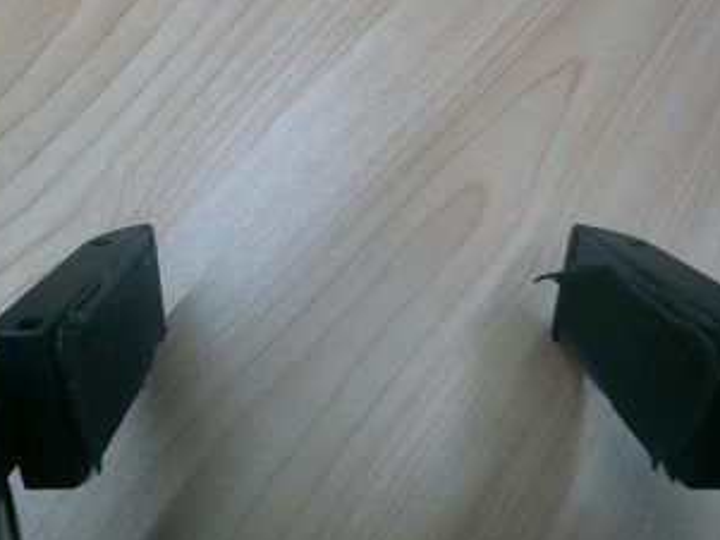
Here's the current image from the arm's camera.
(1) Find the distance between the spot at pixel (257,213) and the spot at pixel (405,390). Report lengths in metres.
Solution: 0.048 m
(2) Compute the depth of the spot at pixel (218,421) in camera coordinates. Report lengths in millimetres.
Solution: 93 mm
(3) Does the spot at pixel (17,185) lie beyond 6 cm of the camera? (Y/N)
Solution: Y
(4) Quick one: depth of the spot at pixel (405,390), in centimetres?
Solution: 9.8 cm
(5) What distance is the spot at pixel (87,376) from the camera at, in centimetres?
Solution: 6.4 cm
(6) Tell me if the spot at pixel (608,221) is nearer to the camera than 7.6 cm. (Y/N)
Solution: N
